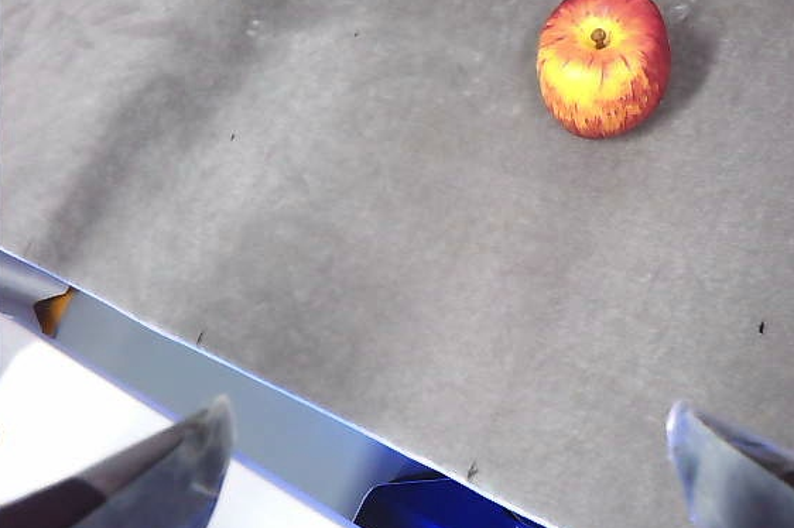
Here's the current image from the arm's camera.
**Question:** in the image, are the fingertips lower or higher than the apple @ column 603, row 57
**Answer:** lower

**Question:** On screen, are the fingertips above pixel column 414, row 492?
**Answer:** yes

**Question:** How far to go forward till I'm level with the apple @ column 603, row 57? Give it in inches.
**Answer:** about 8.7 inches

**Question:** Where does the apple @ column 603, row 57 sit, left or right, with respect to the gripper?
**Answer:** right

